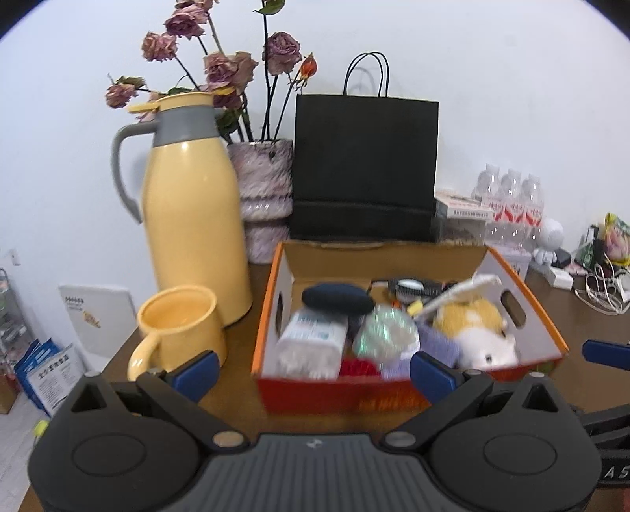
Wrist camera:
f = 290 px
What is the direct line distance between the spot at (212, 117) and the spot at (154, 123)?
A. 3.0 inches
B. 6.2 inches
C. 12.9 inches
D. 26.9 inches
A. 3.0 inches
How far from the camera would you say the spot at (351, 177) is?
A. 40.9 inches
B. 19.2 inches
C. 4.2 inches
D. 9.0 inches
B. 19.2 inches
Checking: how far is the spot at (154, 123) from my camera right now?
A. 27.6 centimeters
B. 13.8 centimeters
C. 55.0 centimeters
A. 27.6 centimeters
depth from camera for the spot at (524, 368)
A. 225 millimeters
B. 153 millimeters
A. 225 millimeters
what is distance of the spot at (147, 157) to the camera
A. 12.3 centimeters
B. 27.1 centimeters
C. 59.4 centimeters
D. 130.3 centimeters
C. 59.4 centimeters
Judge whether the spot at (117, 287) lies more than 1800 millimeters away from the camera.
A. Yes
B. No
B. No
